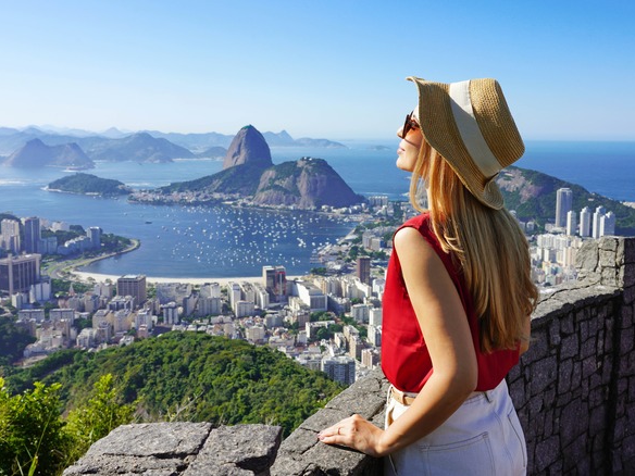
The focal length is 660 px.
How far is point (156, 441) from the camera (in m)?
1.37
